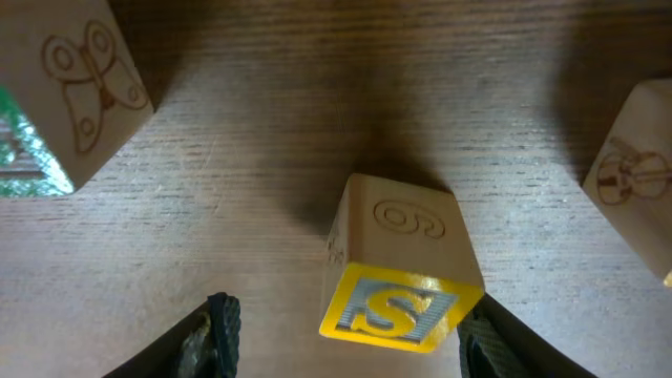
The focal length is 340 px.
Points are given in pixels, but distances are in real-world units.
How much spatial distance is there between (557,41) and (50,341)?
24.0cm

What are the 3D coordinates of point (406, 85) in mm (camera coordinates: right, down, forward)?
(16, -24, 78)

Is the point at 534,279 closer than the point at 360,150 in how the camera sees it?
No

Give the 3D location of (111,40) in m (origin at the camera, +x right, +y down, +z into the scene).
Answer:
(-0.047, -0.031, 0.070)

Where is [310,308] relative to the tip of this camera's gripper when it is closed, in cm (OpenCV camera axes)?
(-0.9, 1.4, 4.2)

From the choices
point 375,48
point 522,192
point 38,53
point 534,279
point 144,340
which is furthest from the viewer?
point 144,340

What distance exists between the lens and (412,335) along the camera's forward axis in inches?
3.33

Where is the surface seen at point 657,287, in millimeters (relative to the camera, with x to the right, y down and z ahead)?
(110, 33, 116)

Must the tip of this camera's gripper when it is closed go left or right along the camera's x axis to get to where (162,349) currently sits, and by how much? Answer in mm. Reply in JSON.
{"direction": "left", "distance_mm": 33}

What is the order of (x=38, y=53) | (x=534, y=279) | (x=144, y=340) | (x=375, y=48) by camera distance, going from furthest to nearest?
(x=144, y=340) > (x=534, y=279) > (x=375, y=48) > (x=38, y=53)

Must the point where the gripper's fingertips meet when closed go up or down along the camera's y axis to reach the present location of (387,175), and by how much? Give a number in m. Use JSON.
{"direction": "up", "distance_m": 0.038}

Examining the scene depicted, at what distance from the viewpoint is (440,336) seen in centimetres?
8.4

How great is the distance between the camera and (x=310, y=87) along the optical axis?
8.0 centimetres

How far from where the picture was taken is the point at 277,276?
0.13m

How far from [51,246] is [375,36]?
13.4 centimetres

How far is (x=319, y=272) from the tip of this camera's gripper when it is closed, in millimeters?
28

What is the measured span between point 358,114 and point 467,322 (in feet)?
0.18

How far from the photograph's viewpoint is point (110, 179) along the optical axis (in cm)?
10.1

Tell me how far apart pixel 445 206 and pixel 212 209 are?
70 millimetres

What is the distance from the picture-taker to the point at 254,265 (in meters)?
0.12

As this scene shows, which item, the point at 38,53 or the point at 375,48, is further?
the point at 375,48

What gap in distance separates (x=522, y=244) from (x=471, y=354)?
0.161ft

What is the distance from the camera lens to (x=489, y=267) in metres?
0.12

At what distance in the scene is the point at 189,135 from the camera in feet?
0.30

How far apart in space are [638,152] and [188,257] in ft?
0.43

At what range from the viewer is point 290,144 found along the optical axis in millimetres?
90

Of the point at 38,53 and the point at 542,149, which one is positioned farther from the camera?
the point at 542,149
